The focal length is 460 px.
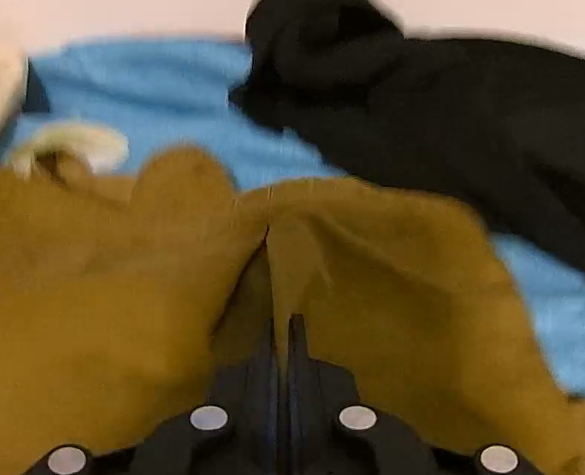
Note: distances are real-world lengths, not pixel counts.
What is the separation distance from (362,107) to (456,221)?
87 millimetres

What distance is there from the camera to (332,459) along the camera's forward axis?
7.2cm

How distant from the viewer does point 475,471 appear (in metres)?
0.064

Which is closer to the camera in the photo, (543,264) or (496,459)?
(496,459)

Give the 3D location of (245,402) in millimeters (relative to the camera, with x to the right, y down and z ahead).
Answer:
(-9, 33, 86)

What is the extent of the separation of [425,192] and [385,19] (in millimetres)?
107

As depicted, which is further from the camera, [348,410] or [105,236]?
[105,236]

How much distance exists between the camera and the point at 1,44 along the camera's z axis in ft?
1.340

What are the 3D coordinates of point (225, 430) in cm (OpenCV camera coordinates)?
(-1.2, 3.5, 7.5)

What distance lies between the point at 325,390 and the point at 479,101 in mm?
173

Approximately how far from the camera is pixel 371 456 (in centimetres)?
7.0

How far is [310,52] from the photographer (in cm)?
22.8

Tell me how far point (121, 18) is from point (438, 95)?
29.6 centimetres

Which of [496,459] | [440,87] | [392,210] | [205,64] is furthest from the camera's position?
[205,64]

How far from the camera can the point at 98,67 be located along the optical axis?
38.0 centimetres

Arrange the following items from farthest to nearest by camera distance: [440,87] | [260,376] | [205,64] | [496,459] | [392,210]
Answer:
1. [205,64]
2. [440,87]
3. [392,210]
4. [260,376]
5. [496,459]

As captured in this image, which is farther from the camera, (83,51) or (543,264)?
(83,51)

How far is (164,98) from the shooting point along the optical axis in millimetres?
366

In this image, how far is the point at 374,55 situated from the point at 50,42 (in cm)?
36.0

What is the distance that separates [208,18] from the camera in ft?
1.080

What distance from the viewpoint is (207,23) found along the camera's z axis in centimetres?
33.3

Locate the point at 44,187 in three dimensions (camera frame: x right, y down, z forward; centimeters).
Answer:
(-13.5, -2.7, 21.9)

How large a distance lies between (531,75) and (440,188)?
0.107 metres
